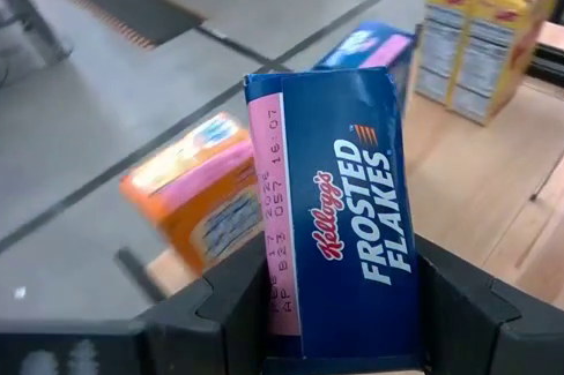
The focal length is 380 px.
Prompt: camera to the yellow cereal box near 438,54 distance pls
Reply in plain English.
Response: From the lens, the yellow cereal box near 438,54 is about 0.352m away.

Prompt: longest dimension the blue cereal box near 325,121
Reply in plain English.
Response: The actual length of the blue cereal box near 325,121 is close to 0.064m.

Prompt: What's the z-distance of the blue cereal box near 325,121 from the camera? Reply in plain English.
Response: Relative to the camera, the blue cereal box near 325,121 sits at a depth of 0.086m.

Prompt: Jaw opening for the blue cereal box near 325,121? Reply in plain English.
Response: The width of the blue cereal box near 325,121 is 0.032m.

